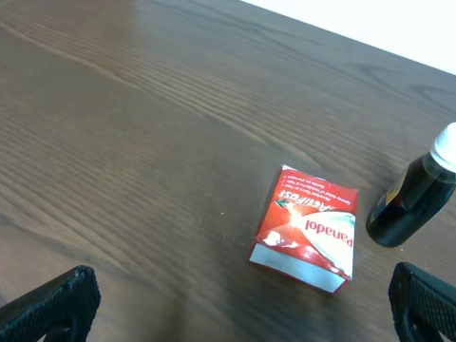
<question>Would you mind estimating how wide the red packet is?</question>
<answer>Approximately 0.067 metres.</answer>
